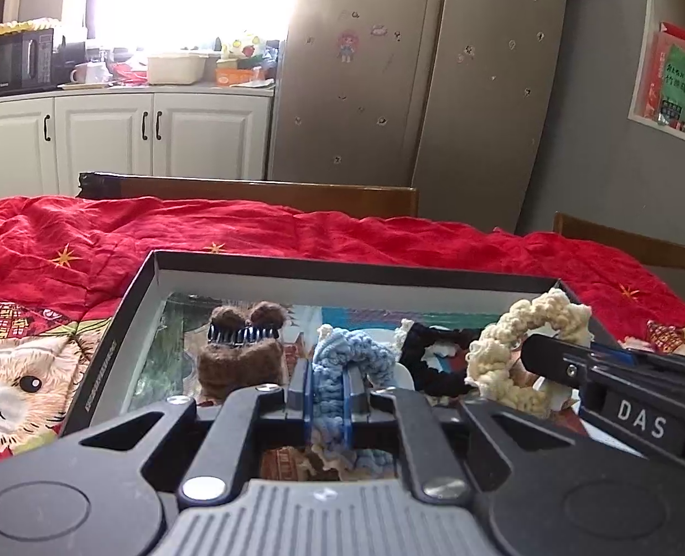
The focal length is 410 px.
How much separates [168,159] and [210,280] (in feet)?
4.62

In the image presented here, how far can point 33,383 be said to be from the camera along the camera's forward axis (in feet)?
0.59

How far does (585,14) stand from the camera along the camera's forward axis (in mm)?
1031

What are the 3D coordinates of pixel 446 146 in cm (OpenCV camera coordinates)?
(33.6, -41.9, 124.4)

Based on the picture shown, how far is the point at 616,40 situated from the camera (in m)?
0.94

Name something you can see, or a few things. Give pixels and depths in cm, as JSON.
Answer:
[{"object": "blue scrunchie", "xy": [348, 356], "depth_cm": 15.0}, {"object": "black box", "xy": [102, 362], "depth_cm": 17.0}, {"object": "brown clip", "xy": [243, 351], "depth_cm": 19.3}, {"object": "cream scrunchie", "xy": [514, 356], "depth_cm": 19.1}]

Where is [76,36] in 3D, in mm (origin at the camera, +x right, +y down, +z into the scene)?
(-1166, -1068, 1303)

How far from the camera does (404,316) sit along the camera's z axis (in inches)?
11.32

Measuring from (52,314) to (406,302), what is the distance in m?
0.25

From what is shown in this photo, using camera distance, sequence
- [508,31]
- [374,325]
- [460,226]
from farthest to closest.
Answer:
[508,31] > [460,226] > [374,325]

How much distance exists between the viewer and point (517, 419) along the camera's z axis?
0.09m

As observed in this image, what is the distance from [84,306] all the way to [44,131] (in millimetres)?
1579

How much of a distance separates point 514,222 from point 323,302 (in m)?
1.35

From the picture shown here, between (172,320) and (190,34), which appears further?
(190,34)

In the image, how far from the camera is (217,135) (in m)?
1.45

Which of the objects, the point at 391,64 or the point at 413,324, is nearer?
the point at 413,324

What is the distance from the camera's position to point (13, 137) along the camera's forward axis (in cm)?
124.9

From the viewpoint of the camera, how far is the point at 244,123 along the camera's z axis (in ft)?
4.73
